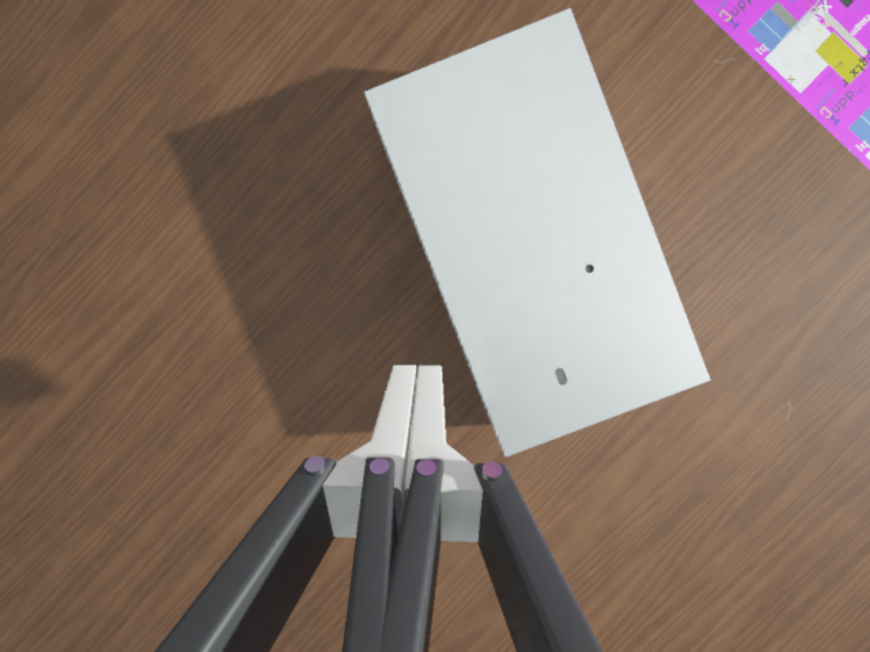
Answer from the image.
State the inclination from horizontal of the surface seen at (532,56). approximately 0 deg
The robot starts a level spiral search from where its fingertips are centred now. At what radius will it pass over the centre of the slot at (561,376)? approximately 6 centimetres
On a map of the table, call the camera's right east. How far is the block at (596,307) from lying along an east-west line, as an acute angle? approximately 69 deg
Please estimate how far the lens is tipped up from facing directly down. approximately 2 deg
